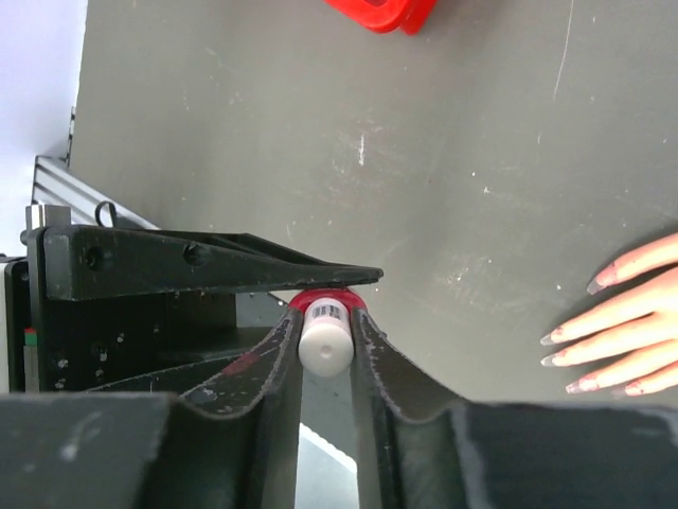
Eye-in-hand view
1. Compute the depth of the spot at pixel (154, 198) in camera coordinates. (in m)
The z-distance from the camera to the spot at pixel (154, 198) is 0.526 meters.
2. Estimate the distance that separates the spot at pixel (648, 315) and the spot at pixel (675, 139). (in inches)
As the crow flies, the spot at pixel (648, 315) to the spot at pixel (675, 139) is 4.7 inches.
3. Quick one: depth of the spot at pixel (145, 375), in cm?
From the viewpoint of this photo, the spot at pixel (145, 375) is 13.7 centimeters away.
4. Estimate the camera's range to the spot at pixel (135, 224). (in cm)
The estimated depth of the spot at pixel (135, 224) from the camera is 53.7 centimeters.
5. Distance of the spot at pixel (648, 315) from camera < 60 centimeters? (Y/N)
Y
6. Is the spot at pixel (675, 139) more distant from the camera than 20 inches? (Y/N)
N
